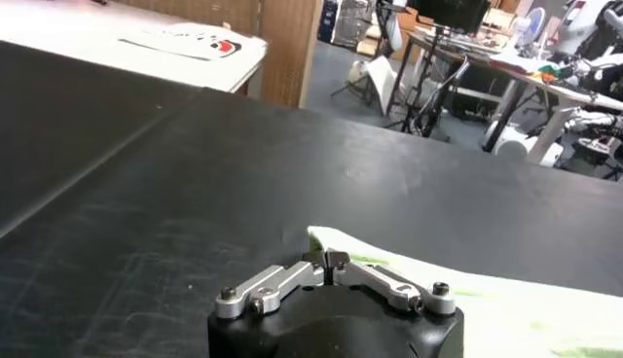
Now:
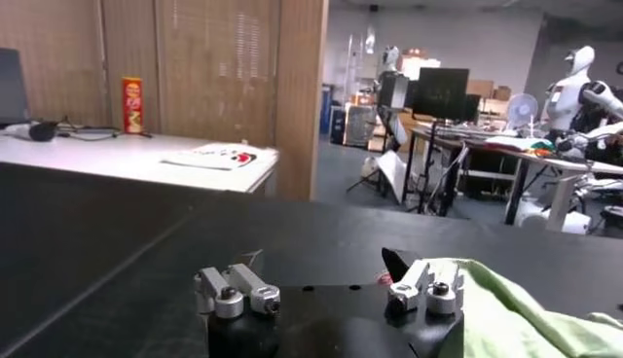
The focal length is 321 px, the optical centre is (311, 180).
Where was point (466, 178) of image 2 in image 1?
[454, 95]
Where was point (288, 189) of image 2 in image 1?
[275, 90]
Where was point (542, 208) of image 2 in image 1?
[526, 136]
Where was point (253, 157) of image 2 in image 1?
[237, 46]
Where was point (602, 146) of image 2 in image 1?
[598, 76]
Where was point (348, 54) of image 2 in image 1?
out of view
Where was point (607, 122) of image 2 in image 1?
[613, 50]
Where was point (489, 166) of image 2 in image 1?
[477, 85]
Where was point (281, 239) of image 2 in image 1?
[277, 161]
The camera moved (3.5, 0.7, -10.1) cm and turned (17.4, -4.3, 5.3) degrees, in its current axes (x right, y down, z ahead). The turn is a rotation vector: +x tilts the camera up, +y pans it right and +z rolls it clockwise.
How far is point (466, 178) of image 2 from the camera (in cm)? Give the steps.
Match in image 1: (454, 95)
Lens distortion: small
Corrected for the turn = (454, 95) rotated by (-17.4, 4.3, -5.3) degrees = (474, 179)
Parallax in x = 474 - 466 = 8 px, too small to triangulate
Estimated depth: about 385.4 cm
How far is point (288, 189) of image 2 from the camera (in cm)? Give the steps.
Match in image 1: (275, 90)
Lens distortion: small
Corrected for the turn = (275, 90) rotated by (-17.4, 4.3, -5.3) degrees = (297, 192)
Parallax in x = 297 - 288 = 9 px, too small to triangulate
Estimated depth: about 120.4 cm
